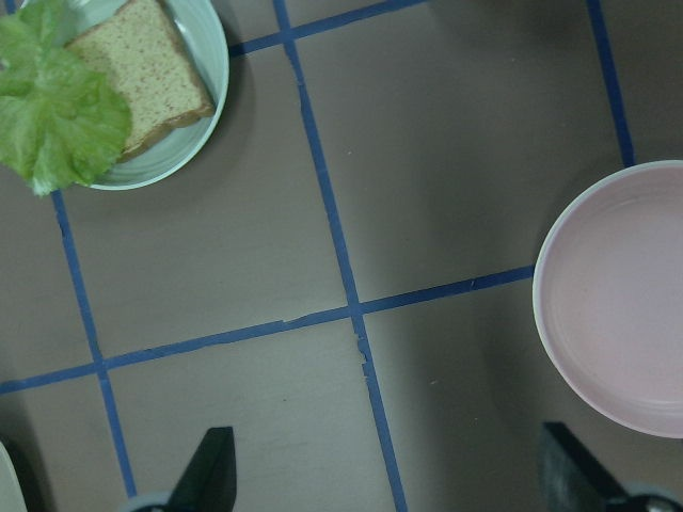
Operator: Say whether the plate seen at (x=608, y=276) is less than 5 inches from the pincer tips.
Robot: No
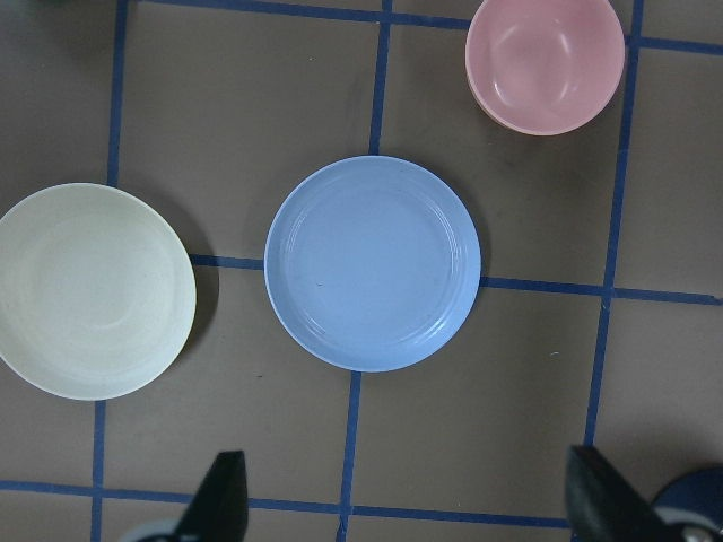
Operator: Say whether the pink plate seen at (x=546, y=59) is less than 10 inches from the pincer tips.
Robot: No
